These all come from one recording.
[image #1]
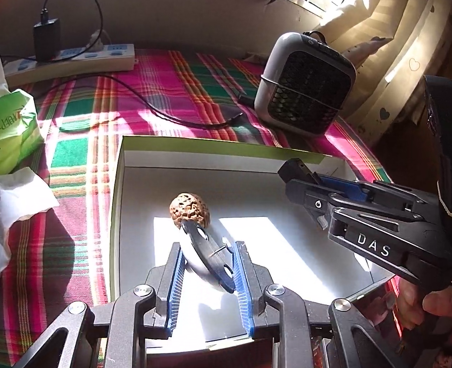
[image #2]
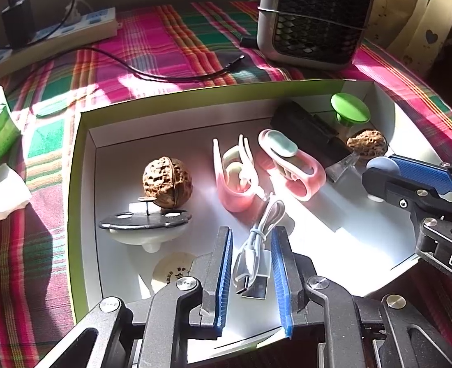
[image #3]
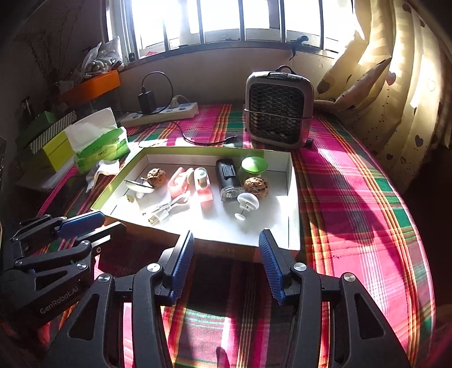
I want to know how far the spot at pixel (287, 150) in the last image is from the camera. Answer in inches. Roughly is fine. 11
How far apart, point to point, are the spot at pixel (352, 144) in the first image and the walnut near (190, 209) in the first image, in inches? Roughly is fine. 14
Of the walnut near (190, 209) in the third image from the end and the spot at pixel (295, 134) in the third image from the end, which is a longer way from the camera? spot at pixel (295, 134) in the third image from the end
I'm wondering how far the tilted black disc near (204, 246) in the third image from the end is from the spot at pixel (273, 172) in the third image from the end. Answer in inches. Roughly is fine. 5
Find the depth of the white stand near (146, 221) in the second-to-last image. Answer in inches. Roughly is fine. 4
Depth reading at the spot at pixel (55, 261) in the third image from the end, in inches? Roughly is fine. 4
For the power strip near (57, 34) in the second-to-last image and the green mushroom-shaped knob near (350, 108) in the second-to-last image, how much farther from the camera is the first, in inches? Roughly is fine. 3
